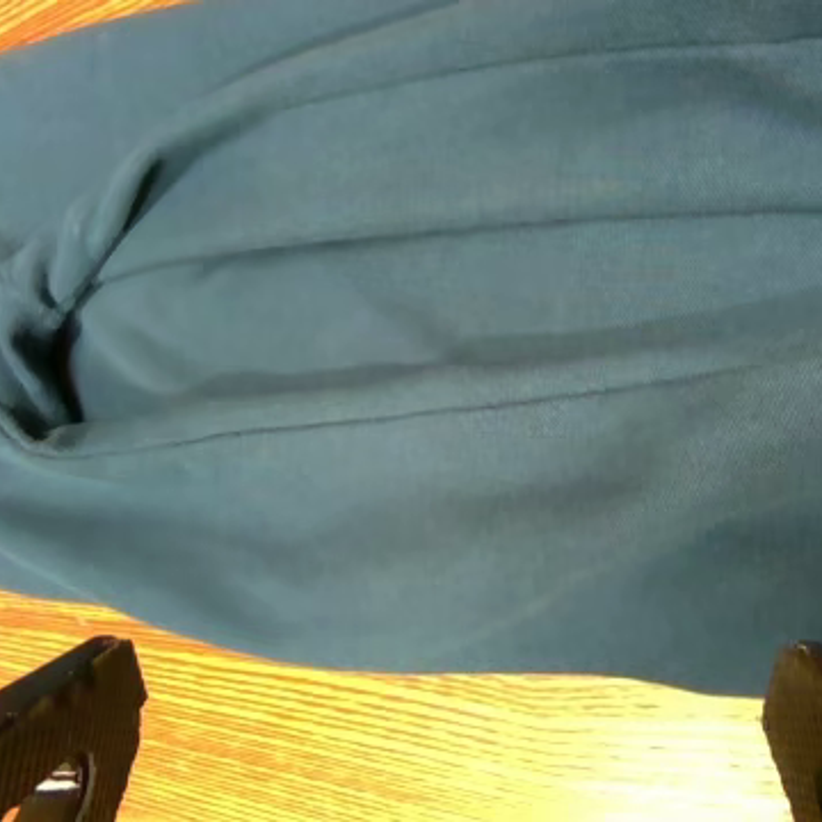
Does the garment at (405, 334) lie left or right of the jaws? Relative to the end effector, the garment at (405, 334) falls on the left.
Tool tip moves 0.09 metres along its heading. Still short of the garment at (405, 334) afterwards? Reply YES or NO. YES
